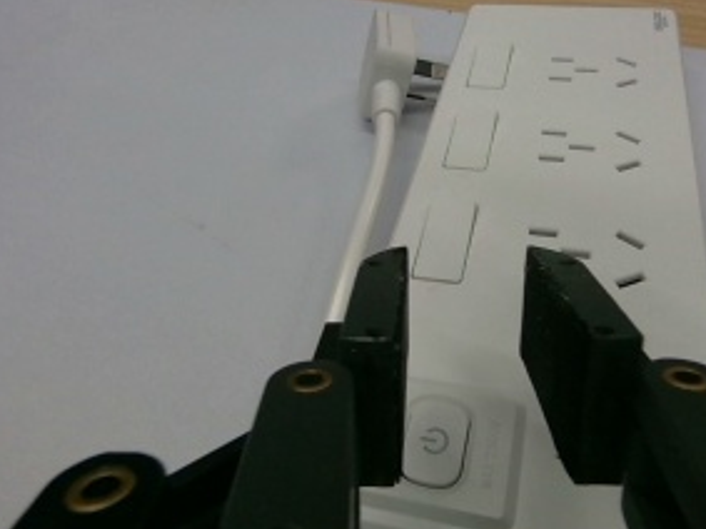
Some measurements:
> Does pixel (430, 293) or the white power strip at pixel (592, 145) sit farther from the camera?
The farther one is the white power strip at pixel (592, 145).
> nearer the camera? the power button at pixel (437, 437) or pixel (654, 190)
The power button at pixel (437, 437), it seems.
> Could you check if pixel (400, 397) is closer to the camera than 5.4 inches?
Yes
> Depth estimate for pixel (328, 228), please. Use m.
0.197 metres, roughly.
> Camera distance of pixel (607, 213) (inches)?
I'd estimate 5.7 inches.
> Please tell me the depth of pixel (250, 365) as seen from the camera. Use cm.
About 16.7 centimetres from the camera.
